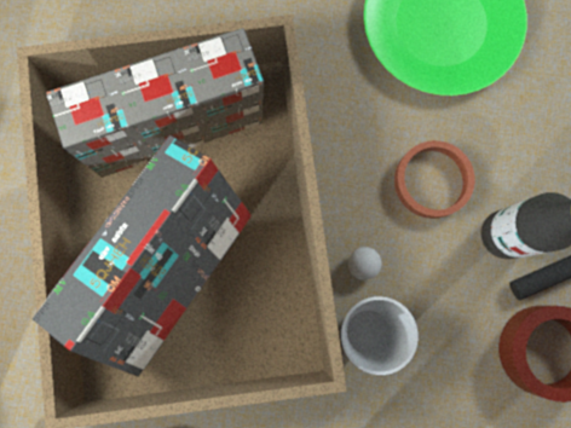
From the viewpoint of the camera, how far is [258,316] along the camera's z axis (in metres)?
0.828

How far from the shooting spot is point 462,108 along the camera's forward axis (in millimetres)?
872

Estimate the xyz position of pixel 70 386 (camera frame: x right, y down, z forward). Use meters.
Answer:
(-0.233, 0.187, 0.759)

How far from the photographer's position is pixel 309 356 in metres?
0.824

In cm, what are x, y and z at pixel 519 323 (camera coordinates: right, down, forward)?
(26.2, 12.2, 79.8)

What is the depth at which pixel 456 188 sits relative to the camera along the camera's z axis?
85.9 cm

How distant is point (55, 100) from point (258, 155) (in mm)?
262

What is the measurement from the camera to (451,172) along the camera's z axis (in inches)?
33.89

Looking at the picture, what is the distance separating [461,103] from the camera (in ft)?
2.862

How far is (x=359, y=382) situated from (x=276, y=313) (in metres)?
0.125

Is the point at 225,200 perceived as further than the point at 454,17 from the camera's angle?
No

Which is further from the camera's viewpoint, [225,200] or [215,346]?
[215,346]

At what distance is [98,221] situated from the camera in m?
0.835

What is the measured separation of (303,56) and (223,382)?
0.409 metres

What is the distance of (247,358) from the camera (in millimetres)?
821

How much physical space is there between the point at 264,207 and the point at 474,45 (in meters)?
0.335
